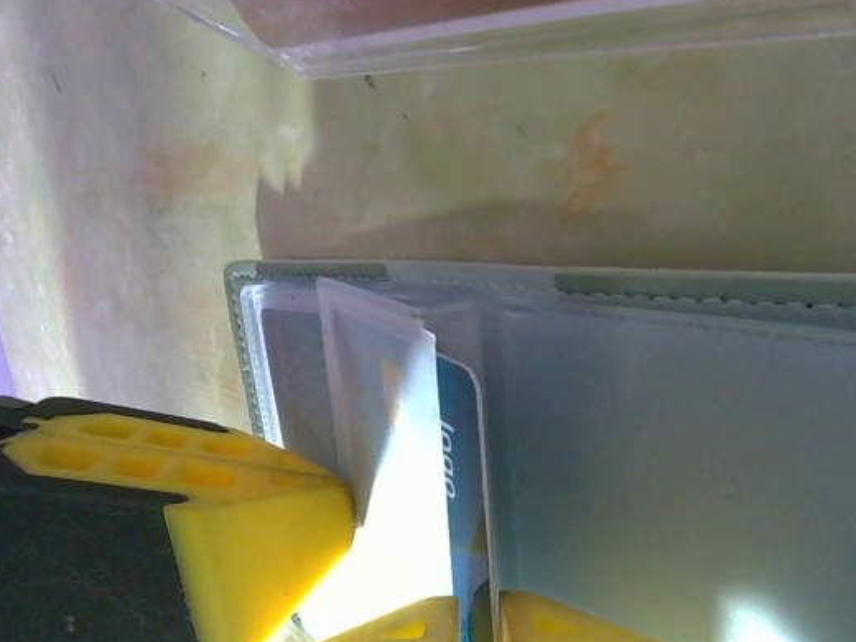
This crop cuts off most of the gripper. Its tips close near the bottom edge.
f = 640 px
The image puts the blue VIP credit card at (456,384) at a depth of 9.1 centimeters.
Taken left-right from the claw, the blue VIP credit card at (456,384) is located 0.3 centimeters to the left.
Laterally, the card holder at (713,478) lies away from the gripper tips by 3.1 centimeters to the right.
